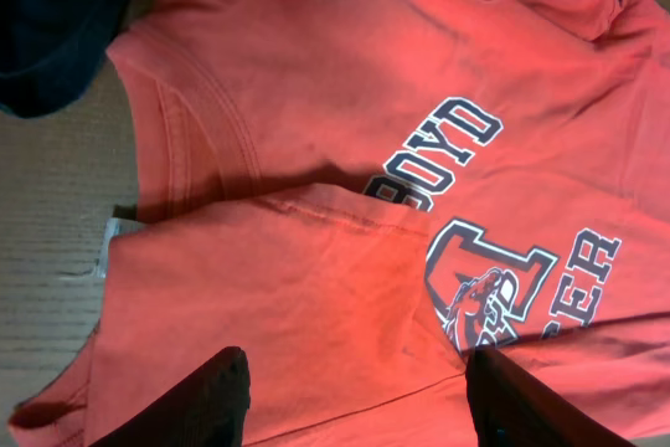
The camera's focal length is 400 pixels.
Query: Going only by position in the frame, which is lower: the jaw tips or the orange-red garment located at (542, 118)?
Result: the jaw tips
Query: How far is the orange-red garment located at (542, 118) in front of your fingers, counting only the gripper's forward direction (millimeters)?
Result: 202 millimeters
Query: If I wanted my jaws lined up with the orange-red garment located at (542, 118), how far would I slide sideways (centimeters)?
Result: right: 12.4 centimeters
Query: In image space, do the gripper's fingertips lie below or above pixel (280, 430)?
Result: above
